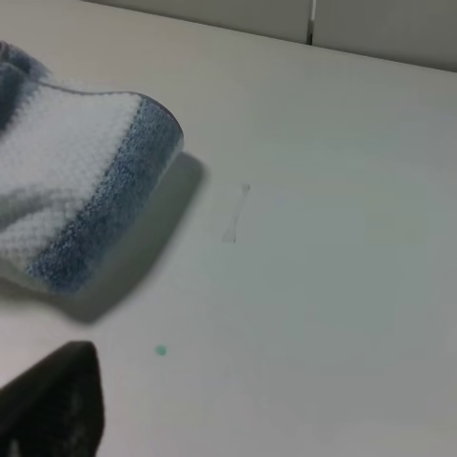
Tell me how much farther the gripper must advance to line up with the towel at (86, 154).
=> Around 0.313m.
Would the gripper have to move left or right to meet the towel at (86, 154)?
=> Left.
